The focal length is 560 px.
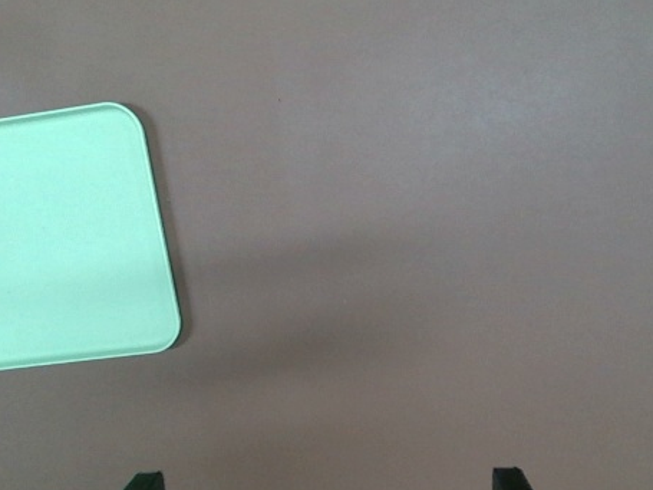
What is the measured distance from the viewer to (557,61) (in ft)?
1.724

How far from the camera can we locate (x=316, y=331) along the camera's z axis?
0.594 metres

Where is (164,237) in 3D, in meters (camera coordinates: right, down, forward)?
(-0.170, -0.007, 0.601)

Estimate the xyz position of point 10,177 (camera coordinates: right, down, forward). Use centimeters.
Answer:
(-33.4, -7.1, 61.5)

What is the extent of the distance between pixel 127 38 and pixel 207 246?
0.222m

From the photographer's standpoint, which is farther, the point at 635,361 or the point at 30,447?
the point at 30,447

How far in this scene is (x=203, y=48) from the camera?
571 mm

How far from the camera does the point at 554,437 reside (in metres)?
0.573

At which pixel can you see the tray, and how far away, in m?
[33,237], 0.620 m

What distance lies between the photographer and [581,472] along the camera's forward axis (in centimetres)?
57.4

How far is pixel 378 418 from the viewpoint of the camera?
59.7 centimetres

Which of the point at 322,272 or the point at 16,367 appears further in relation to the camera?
the point at 16,367

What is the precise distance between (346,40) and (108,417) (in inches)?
19.14

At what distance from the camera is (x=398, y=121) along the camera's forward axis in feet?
1.818

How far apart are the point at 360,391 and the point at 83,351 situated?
12.27 inches

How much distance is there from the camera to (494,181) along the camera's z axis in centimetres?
54.8

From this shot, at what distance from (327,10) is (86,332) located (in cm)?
42.6

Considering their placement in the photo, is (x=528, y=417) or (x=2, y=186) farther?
(x=2, y=186)
